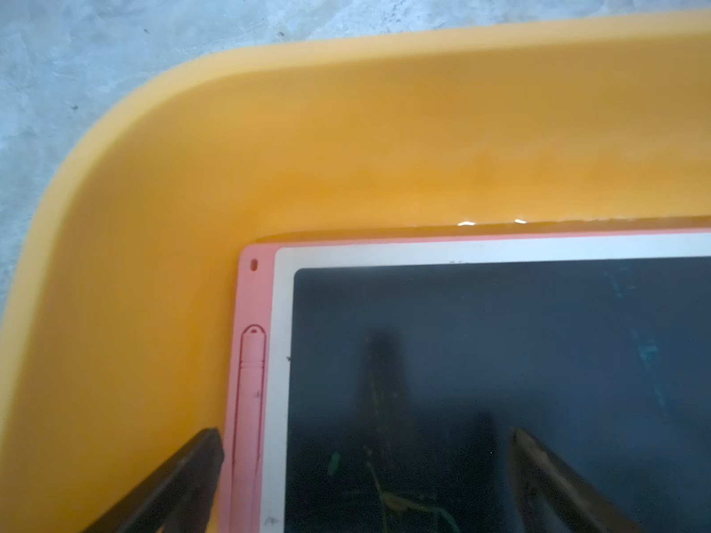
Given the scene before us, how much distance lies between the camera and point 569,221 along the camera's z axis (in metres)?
0.12

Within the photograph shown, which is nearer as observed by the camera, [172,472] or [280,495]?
[172,472]

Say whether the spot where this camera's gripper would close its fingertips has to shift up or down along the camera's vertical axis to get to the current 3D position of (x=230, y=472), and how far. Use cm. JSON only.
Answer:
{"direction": "down", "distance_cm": 1.8}

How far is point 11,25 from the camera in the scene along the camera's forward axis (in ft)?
0.60

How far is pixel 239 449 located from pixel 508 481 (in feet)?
0.32

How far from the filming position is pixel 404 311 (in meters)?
0.12

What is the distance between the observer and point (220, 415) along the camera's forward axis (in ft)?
0.38

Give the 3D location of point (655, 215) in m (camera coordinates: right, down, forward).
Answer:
(0.117, -0.019, 0.112)

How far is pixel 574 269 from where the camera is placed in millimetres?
111

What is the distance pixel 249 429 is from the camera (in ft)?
0.37

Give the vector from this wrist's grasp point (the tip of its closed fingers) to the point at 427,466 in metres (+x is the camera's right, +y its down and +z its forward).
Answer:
(0.023, 0.015, 0.010)

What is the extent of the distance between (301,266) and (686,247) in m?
0.15

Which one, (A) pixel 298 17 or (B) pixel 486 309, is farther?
(A) pixel 298 17

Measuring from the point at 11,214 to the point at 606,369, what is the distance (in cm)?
27.4

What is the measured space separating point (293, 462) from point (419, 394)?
0.170ft

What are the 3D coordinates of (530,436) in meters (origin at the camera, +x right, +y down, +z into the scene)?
(0.051, 0.046, 0.083)

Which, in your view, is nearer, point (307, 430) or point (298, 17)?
point (307, 430)

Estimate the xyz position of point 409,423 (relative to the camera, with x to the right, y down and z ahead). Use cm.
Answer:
(2.0, 5.4, 10.8)

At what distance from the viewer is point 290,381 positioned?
0.11 m

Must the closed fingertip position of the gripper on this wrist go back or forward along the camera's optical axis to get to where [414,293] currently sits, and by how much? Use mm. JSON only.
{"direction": "forward", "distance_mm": 22}

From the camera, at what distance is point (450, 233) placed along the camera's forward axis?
0.397ft

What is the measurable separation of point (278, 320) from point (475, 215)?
9.0cm

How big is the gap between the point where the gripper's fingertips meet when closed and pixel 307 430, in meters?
0.03

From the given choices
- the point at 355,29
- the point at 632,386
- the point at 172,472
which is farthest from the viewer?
the point at 355,29

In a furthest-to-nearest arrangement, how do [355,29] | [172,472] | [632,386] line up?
[355,29]
[632,386]
[172,472]

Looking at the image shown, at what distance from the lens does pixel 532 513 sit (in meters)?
0.08
